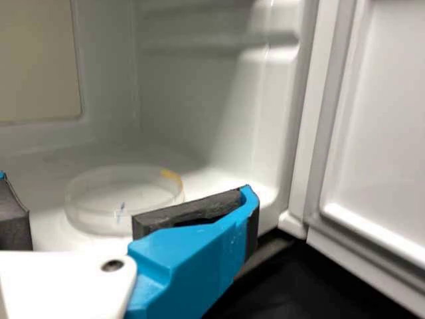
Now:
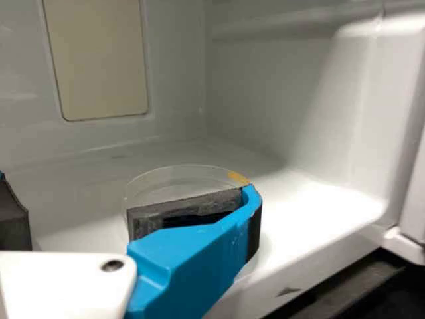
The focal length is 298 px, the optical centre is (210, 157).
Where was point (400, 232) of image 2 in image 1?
[290, 214]
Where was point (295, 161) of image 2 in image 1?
[213, 158]
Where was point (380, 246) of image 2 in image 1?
[276, 227]
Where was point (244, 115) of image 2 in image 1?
[173, 120]
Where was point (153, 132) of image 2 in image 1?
[86, 135]
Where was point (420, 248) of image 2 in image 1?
[302, 225]
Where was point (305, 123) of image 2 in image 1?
[220, 127]
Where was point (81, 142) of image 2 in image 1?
[11, 145]
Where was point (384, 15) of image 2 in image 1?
[269, 46]
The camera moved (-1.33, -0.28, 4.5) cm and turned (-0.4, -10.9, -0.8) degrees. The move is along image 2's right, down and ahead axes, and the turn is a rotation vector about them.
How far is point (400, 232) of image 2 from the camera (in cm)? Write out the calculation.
Match in image 1: (290, 214)
Lens distortion: small
Corrected for the turn = (290, 214) rotated by (0.4, 10.9, 0.8) degrees = (354, 218)
Shift in x = 354 - 400 = -46 px
Pixels from centre = 354 - 210 = 144 px
Depth = (focal length * move right - pixels from centre * move ahead) / shift = (298 * (-1.33) - 144 * 4.5) / (-46) = (-396.34 - 648) / (-46) = -1044.34 / (-46) = 22.7 cm
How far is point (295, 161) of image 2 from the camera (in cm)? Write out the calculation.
Match in image 1: (213, 158)
Lens distortion: small
Corrected for the turn = (213, 158) rotated by (0.4, 10.9, 0.8) degrees = (271, 156)
Shift in x = 271 - 295 = -24 px
Pixels from centre = 271 - 210 = 61 px
Depth = (focal length * move right - pixels from centre * move ahead) / shift = (298 * (-1.33) - 61 * 4.5) / (-24) = (-396.34 - 274.5) / (-24) = -670.84 / (-24) = 28.0 cm
